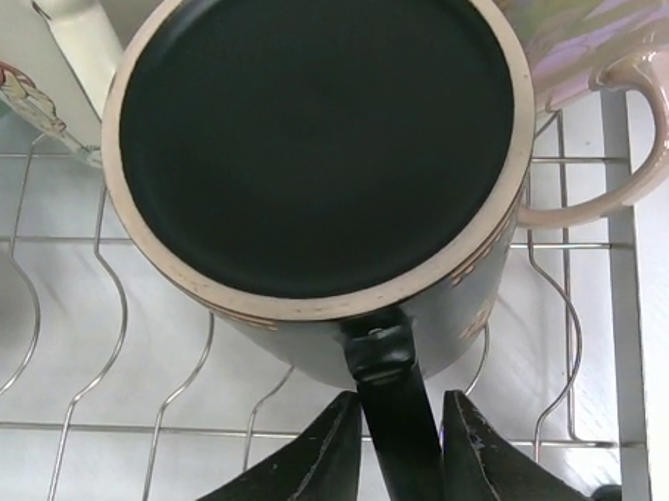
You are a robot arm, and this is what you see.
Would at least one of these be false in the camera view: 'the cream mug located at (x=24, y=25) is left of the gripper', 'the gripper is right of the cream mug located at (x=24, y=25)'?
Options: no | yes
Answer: no
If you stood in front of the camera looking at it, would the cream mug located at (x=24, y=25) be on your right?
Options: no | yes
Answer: yes
